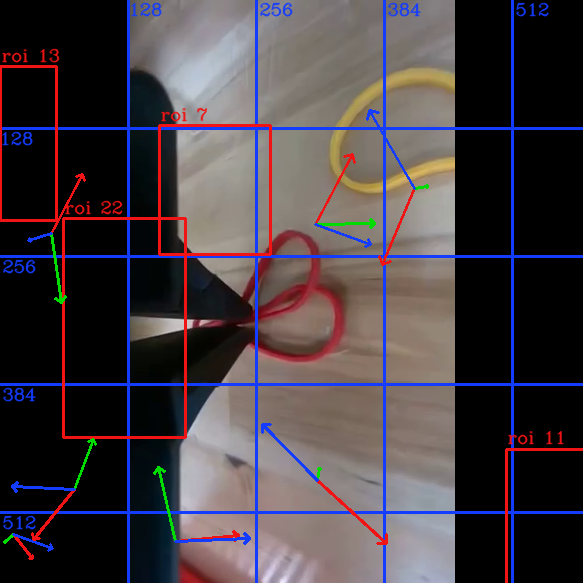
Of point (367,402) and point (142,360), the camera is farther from point (367,402).
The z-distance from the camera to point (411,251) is 3.1 inches.
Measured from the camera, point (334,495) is 3.7 inches away.
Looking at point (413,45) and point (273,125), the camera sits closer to point (413,45).
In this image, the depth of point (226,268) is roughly 4.9 inches.
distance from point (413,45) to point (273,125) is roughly 2.0 inches
